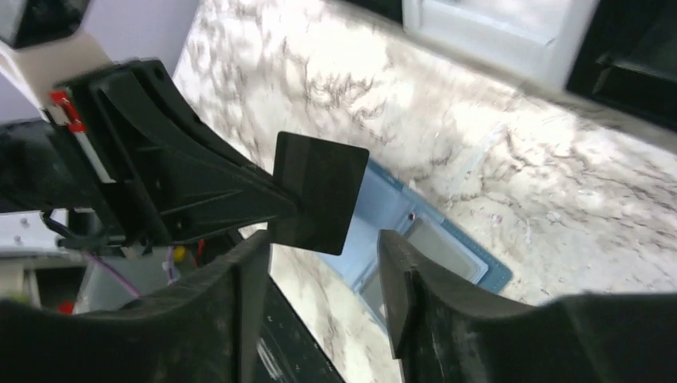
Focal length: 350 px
From the viewpoint of this shot, is pixel (457, 67) under 10 cm away?
(A) No
(B) Yes
Answer:
A
What depth would a depth sensor at the camera report for pixel (507, 154)?
(A) 15.9 cm
(B) 23.3 cm
(C) 34.0 cm
Answer:
B
So how far away from us is the black credit card at (319, 192) in this picture?
(A) 10.3 cm
(B) 21.4 cm
Answer:
B
What distance separates pixel (579, 228) from the camera?
(A) 4.2 cm
(B) 20.3 cm
(C) 12.0 cm
(D) 7.1 cm
Answer:
B
